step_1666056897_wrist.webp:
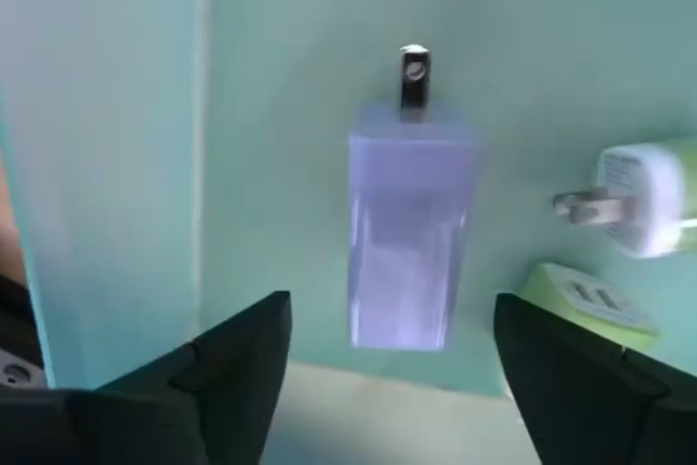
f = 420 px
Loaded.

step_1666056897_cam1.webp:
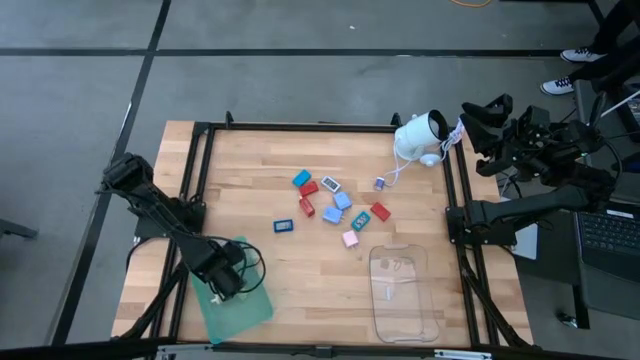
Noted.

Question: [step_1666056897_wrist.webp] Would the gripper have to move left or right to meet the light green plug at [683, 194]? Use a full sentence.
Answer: The side of the gripper that the light green plug at [683, 194] is on is the right.

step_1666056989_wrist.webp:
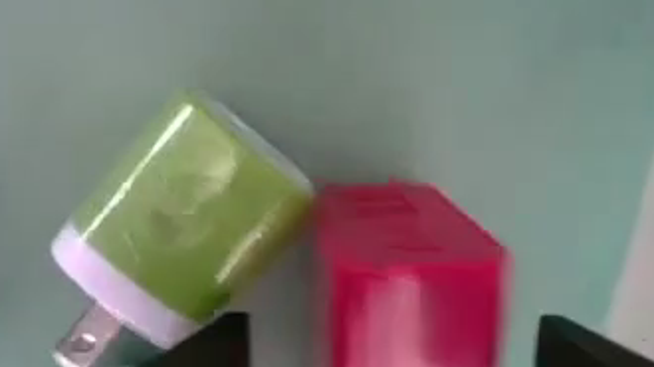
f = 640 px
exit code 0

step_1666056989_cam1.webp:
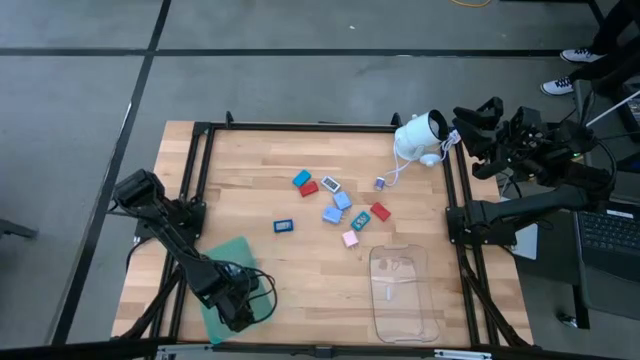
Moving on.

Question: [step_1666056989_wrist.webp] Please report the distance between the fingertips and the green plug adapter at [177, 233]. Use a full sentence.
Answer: The separation between the fingertips and the green plug adapter at [177, 233] measures 4 centimeters.

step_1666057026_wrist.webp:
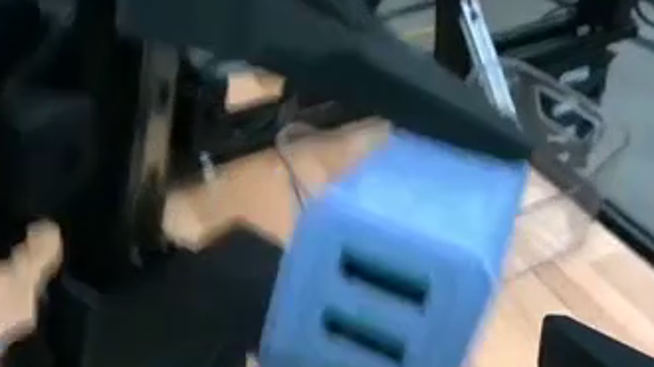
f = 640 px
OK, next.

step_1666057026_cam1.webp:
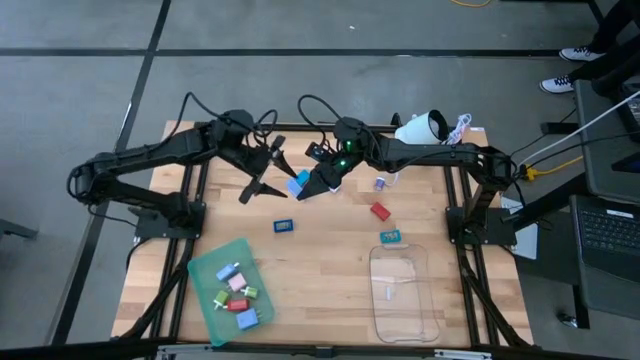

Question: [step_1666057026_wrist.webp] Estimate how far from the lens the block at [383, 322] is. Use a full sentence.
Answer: Judging by eye, the block at [383, 322] is 8 centimeters from the camera.

